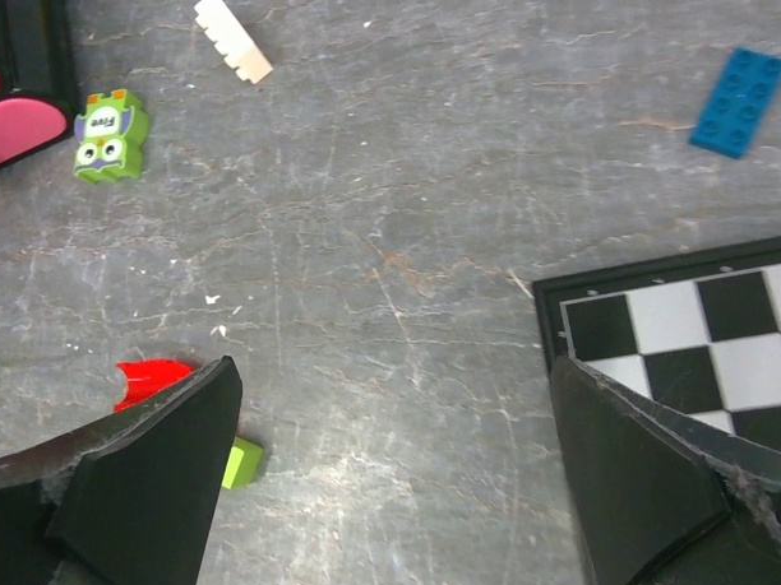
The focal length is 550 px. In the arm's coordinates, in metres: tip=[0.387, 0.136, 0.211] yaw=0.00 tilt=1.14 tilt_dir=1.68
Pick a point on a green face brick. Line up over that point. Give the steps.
Green face brick: at (107, 134)
Going straight down, the gripper lands at: (471, 409)
Error right in the picture ≈ -0.272 m
Error up in the picture ≈ 0.213 m
Picture right, in the arm's axes = (cos(yaw), sin(yaw)) = (cos(0.00), sin(0.00)) = (1.000, 0.000)
Picture up, in the arm's axes = (-sin(yaw), cos(yaw)) = (0.000, 1.000)
Move = error right × picture right + error up × picture up = -0.272 × (1.000, 0.000) + 0.213 × (0.000, 1.000) = (-0.272, 0.213) m
New position = tip + move = (0.387, 0.136) + (-0.272, 0.213) = (0.115, 0.349) m
Length of the move = √((-0.272)² + 0.213²) = 0.345 m
Lined up before moving (within 0.02 m)? 0.345 ≥ 0.02, so no
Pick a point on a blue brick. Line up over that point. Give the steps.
Blue brick: at (736, 84)
Going straight down, the gripper lands at: (471, 409)
Error right in the picture ≈ 0.166 m
Error up in the picture ≈ 0.186 m
Picture right, in the arm's axes = (cos(yaw), sin(yaw)) = (cos(0.00), sin(0.00)) = (1.000, 0.000)
Picture up, in the arm's axes = (-sin(yaw), cos(yaw)) = (0.000, 1.000)
Move = error right × picture right + error up × picture up = 0.166 × (1.000, 0.000) + 0.186 × (0.000, 1.000) = (0.166, 0.186) m
New position = tip + move = (0.387, 0.136) + (0.166, 0.186) = (0.553, 0.322) m
Length of the move = √(0.166² + 0.186²) = 0.249 m
Lined up before moving (within 0.02 m)? 0.249 ≥ 0.02, so no
